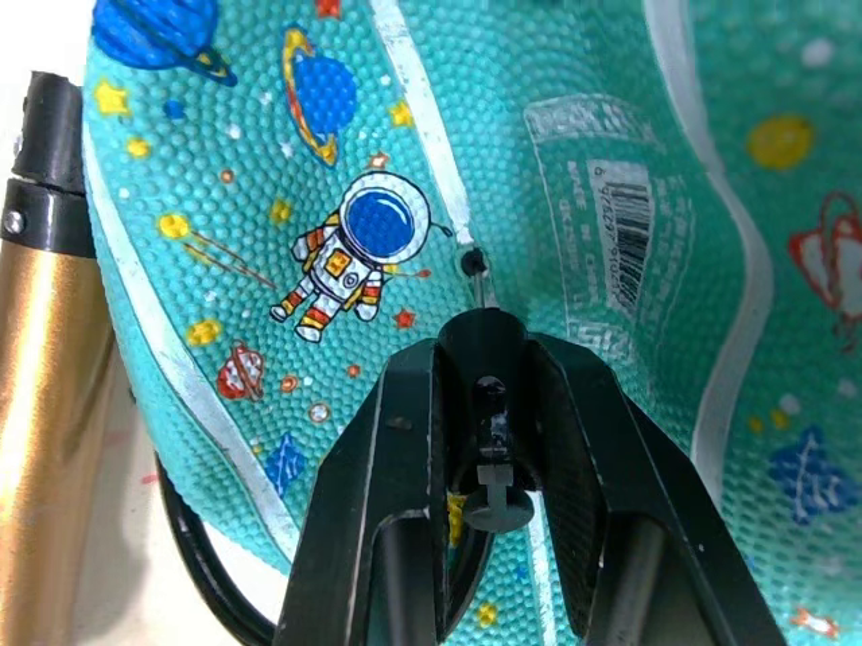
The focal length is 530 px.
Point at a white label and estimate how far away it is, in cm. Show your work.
Location: (621, 187)
Edges: (617, 162), (638, 302)
Size in pixels = √((638 - 617)² + (302 - 162)²) = 142 px
Real size ≈ 2.6 cm
Depth = focal length · real size / size in pixels = 530 · 2.6 / 142 = 9.7 cm
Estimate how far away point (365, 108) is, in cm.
9.8
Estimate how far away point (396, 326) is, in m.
0.113
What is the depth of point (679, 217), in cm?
8.2
